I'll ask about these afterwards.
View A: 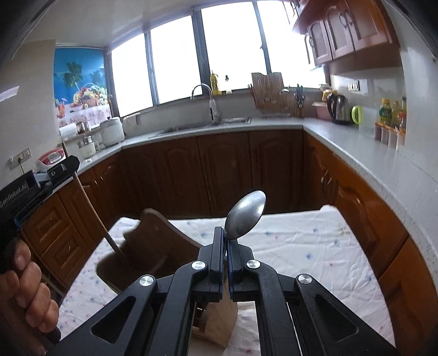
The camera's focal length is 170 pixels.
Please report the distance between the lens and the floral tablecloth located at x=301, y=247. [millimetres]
264
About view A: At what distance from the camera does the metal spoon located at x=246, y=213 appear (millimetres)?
100
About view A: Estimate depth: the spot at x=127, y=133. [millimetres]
1584
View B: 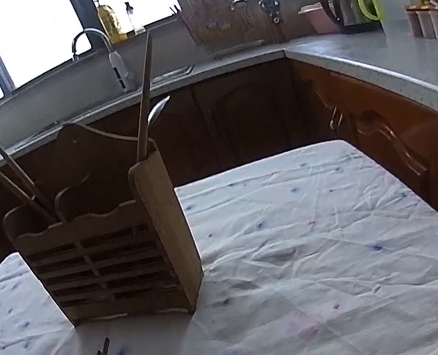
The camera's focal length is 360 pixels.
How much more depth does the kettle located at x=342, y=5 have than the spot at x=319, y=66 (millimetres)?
360
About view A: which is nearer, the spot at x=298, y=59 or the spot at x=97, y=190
spot at x=97, y=190
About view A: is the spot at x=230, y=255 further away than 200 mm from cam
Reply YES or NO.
NO
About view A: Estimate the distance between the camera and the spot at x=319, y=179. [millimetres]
657
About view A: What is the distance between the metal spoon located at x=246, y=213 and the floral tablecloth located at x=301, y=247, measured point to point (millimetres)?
226
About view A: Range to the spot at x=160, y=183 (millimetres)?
1204
